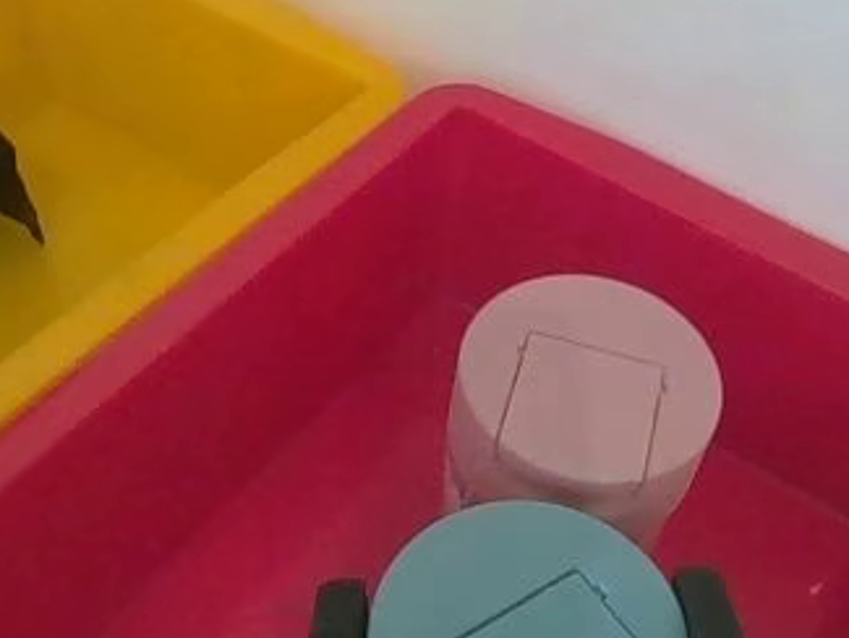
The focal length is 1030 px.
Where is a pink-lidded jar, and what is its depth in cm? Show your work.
Position in the image: (581, 403)
Edge pixels: (456, 370), (715, 433)
Span in pixels = sqrt((715 - 456)^2 + (433 - 370)^2) = 267 px
Actual span ≈ 4.8 cm
Depth = focal length * actual span / span in pixels = 1030 * 4.8 / 267 = 18.5 cm
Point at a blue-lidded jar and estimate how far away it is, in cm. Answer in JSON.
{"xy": [531, 636], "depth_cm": 16.3}
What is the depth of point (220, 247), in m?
0.217
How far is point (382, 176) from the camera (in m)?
0.240
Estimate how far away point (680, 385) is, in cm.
18.9
